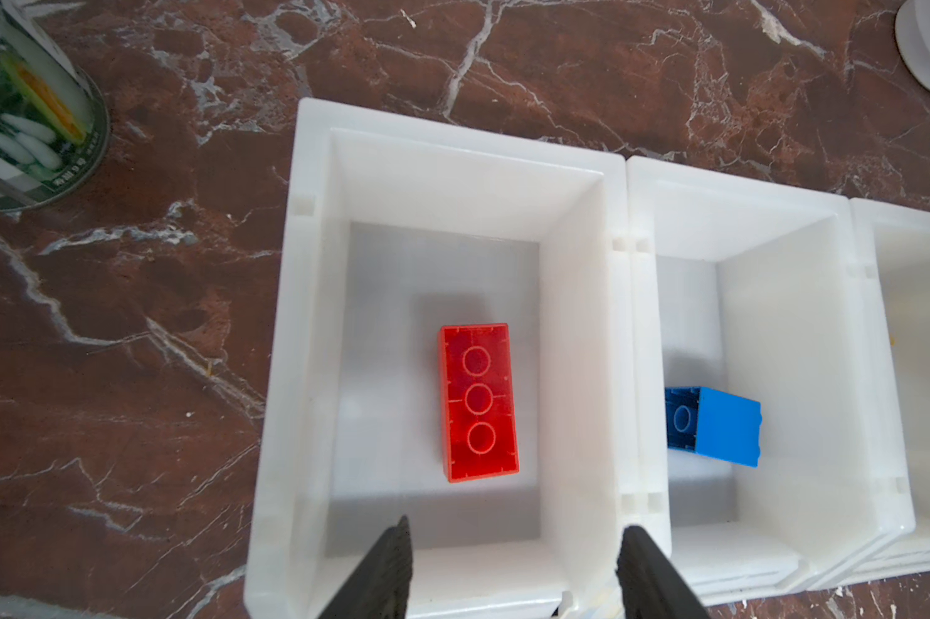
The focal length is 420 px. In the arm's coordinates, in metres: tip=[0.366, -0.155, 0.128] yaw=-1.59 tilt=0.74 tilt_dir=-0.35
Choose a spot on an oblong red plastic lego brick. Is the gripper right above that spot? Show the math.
Oblong red plastic lego brick: at (473, 347)
Spot straight below the gripper: (443, 480)
Error right in the picture ≈ 0.009 m
Error up in the picture ≈ 0.057 m
Picture right, in the arm's axes = (cos(yaw), sin(yaw)) = (cos(-1.59), sin(-1.59)) = (-0.019, -1.000)
Picture up, in the arm's axes = (-sin(yaw), cos(yaw)) = (1.000, -0.019)
Move = error right × picture right + error up × picture up = 0.009 × (-0.019, -1.000) + 0.057 × (1.000, -0.019) = (0.057, -0.010) m
New position = tip + move = (0.366, -0.155) + (0.057, -0.010) = (0.423, -0.165) m
Length of the move = √(0.057² + (-0.010)²) = 0.058 m
Lined up (within 0.02 m)? 0.058 ≥ 0.02, so no
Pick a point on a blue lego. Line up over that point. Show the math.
Blue lego: at (715, 420)
Spot straight below the gripper: (443, 480)
Error right in the picture ≈ 0.133 m
Error up in the picture ≈ 0.026 m
Picture right, in the arm's axes = (cos(yaw), sin(yaw)) = (cos(-1.59), sin(-1.59)) = (-0.019, -1.000)
Picture up, in the arm's axes = (-sin(yaw), cos(yaw)) = (1.000, -0.019)
Move = error right × picture right + error up × picture up = 0.133 × (-0.019, -1.000) + 0.026 × (1.000, -0.019) = (0.023, -0.133) m
New position = tip + move = (0.366, -0.155) + (0.023, -0.133) = (0.389, -0.288) m
Length of the move = √(0.023² + (-0.133)²) = 0.135 m
Already lined up (within 0.02 m)? 0.135 ≥ 0.02, so no
